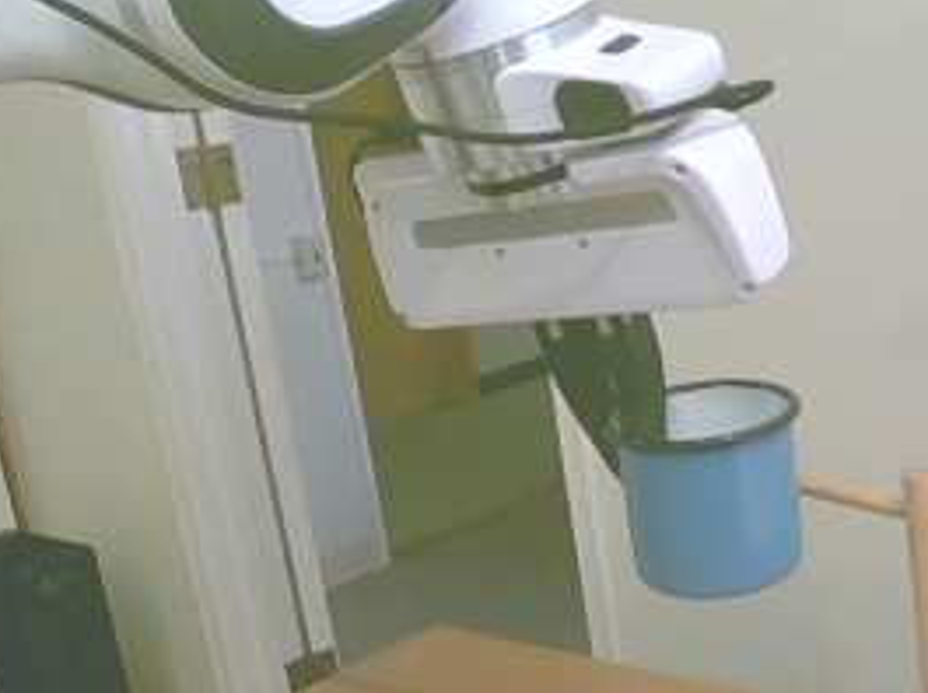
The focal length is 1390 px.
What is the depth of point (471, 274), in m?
0.62
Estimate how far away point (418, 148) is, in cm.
61.9
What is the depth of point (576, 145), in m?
0.54
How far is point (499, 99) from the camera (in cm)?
53.9
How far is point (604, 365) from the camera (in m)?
0.63
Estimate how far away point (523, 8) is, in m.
0.53
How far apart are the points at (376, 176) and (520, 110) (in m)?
0.11
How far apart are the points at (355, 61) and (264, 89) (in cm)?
3.3
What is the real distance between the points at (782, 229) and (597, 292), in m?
0.09
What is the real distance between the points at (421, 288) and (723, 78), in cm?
17.6
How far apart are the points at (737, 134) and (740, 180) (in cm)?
2.0
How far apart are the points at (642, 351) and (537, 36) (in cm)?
15.0
